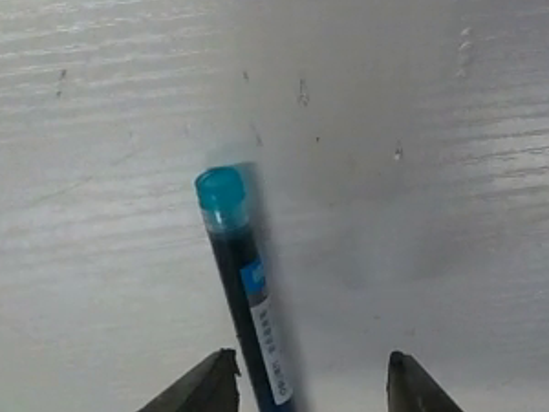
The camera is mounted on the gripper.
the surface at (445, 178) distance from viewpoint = 146 mm
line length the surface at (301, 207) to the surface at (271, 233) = 9 mm
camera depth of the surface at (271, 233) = 156 mm
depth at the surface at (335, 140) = 144 mm
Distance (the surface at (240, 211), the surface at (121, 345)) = 52 mm
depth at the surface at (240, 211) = 148 mm
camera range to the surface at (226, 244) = 150 mm
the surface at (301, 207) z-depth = 152 mm
